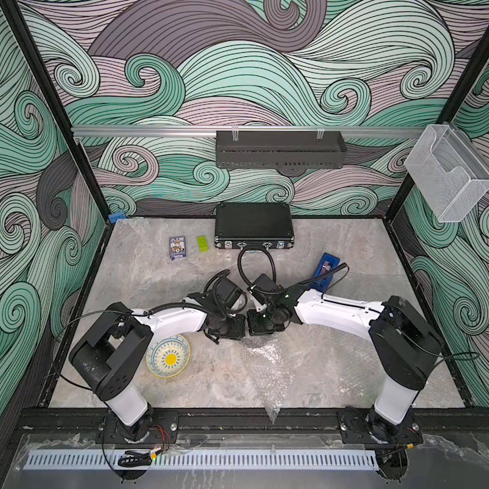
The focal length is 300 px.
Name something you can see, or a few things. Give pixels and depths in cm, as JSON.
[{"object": "blue playing cards box", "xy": [176, 244], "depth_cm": 112.5}, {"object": "blue toy brick", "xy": [113, 218], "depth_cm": 124.6}, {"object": "green toy brick", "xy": [201, 241], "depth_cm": 114.0}, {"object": "black hard case", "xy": [244, 225], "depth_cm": 114.6}, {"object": "yellow centre patterned bowl", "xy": [169, 360], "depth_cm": 85.5}, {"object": "black base rail", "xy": [459, 424], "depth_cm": 76.3}]
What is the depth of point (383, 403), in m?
0.617
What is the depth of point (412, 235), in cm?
113.3
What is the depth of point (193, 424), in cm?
76.4
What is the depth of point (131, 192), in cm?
118.6
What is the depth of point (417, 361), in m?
0.469
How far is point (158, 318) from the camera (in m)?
0.532
